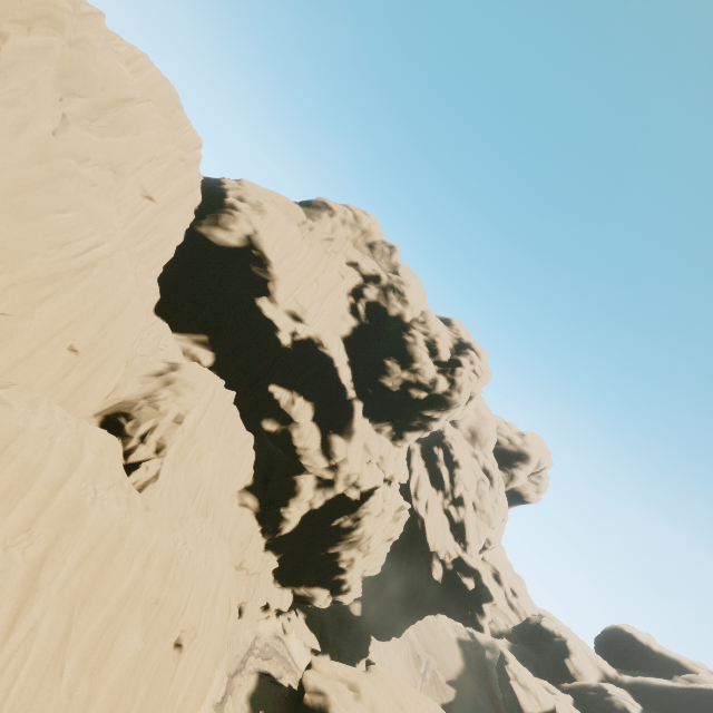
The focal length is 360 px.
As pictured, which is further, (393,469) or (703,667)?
(703,667)

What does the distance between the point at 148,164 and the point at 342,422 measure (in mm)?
26957

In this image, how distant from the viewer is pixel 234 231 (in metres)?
32.7

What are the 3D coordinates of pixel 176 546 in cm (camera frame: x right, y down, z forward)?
(-821, 867, 1627)

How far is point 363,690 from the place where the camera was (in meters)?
27.5

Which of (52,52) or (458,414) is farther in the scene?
(458,414)

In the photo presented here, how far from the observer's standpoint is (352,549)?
120ft

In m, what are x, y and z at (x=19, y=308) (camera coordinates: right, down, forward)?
(-11.59, -1.67, 12.27)

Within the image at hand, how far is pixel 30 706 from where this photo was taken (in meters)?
7.63

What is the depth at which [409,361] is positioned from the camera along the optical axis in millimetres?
40469

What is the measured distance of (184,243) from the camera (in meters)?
32.3

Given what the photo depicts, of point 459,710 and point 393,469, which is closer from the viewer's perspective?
point 393,469

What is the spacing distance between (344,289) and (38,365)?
31.7 metres

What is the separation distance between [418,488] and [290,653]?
26145 mm

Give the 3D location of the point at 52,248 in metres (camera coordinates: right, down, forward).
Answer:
(-11.68, -4.13, 13.71)

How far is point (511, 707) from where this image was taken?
5197 centimetres

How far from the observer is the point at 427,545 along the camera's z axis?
50.2 metres

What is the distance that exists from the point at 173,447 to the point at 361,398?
21.6 metres

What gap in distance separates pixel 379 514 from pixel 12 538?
3119 centimetres

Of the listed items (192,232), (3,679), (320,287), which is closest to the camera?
(3,679)

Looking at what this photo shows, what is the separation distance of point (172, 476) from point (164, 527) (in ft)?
9.70

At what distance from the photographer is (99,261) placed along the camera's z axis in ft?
51.0

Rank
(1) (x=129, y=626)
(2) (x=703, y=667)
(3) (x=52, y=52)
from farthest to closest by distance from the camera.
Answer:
(2) (x=703, y=667) > (3) (x=52, y=52) > (1) (x=129, y=626)
